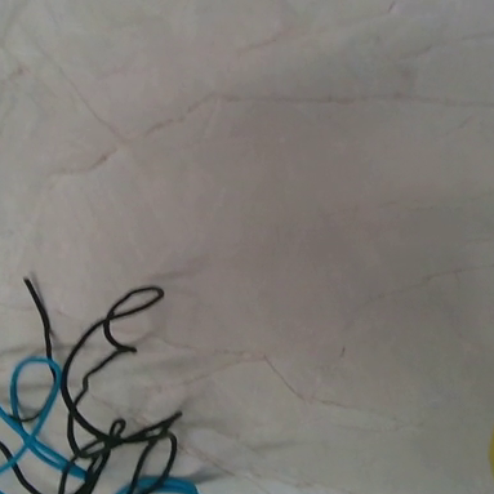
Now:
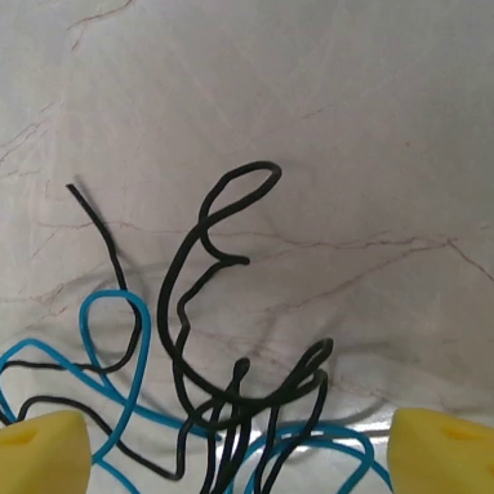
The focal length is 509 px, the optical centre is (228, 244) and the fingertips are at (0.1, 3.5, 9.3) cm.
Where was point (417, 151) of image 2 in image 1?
[252, 296]
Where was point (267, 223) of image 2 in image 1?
[155, 328]
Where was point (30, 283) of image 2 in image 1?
out of view
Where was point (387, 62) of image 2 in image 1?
[241, 238]
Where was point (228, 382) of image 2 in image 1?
[109, 431]
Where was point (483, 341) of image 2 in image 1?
[279, 427]
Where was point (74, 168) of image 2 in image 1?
[31, 267]
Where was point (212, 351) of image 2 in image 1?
[104, 415]
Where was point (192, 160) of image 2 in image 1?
[114, 277]
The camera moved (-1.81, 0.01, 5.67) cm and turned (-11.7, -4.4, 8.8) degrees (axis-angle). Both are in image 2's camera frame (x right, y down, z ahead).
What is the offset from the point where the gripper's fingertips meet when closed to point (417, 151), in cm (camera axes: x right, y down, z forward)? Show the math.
Same point in image 1: (252, 296)
Lens distortion: small
Corrected for the turn = (252, 296) rotated by (11.7, 4.4, -8.8) degrees = (291, 185)
Disparity in x = 291 − 417 = -126 px
Pixels from centre = 291 − 228 = 63 px
Depth = (focal length × move right − pixels from centre × move ahead) / disparity = (509 × (-1.81) − 63 × 5.67) / (-126) = (-921.29 − 357.21) / (-126) = -1278.5 / (-126) = 10.1 cm
Right of the camera = (x − centre x) × depth / focal length = (417 − 228) × 10.1 / 509 = 3.8 cm
Down from the camera = (y − centre y) × depth / focal length = (151 − 244) × 10.1 / 509 = -1.8 cm
Offset = (right, down, depth) − fingertips = (3.8, -1.8, 10.1) − (0.1, 3.5, 9.3) = (3.7, -5.3, 0.8) cm
Would closing now pinch that exact spot? no
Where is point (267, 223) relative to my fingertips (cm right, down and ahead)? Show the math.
Same point in image 1: (155, 328)
Lens distortion: small
Corrected for the turn = (155, 328) rotated by (11.7, 4.4, -8.8) degrees = (201, 230)
Disparity in x = 201 − 267 = -66 px
Pixels from centre = 201 − 228 = -27 px
Depth = (focal length × move right − pixels from centre × move ahead) / disparity = (509 × (-1.81) − (-27) × 5.67) / (-66) = (-921.29 − (-153.09)) / (-66) = -768.2 / (-66) = 11.6 cm
Right of the camera = (x − centre x) × depth / focal length = (267 − 228) × 11.6 / 509 = 0.9 cm
Down from the camera = (y − centre y) × depth / focal length = (223 − 244) × 11.6 / 509 = -0.5 cm
Offset = (right, down, depth) − fingertips = (0.9, -0.5, 11.6) − (0.1, 3.5, 9.3) = (0.8, -4.0, 2.3) cm
Would closing now pinch that exact spot? no
